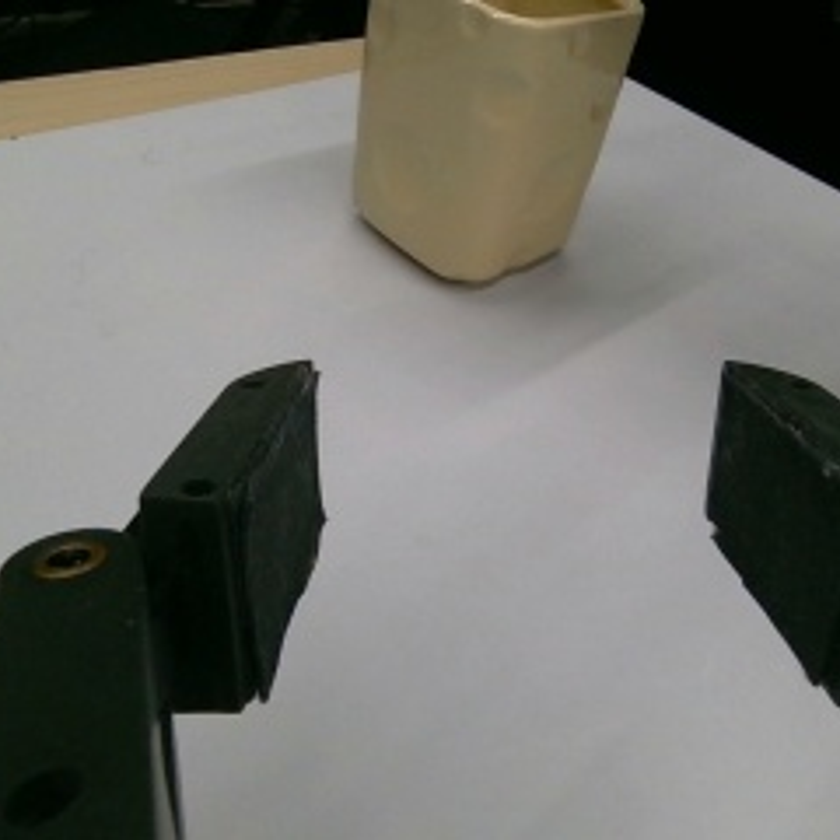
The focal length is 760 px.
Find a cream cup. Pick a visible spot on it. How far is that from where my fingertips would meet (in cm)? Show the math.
Where the fingertips would meet: pixel (537, 463), depth: about 11.2 cm
Cream cup: pixel (491, 134), depth: about 26.5 cm
Ahead = object depth - fingertip depth = 26.5 - 11.2 = 15.3 cm
Right of the fingertips: about -0.1 cm
Down from the fingertips: about -10.6 cm
Distance = sqrt(ahead^2 + right^2 + down^2) = sqrt(15.3^2 + (-0.1)^2 + (-10.6)^2) = 18.6 cm
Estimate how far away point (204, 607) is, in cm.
7.4
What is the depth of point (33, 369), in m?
0.245
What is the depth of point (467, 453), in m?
0.255
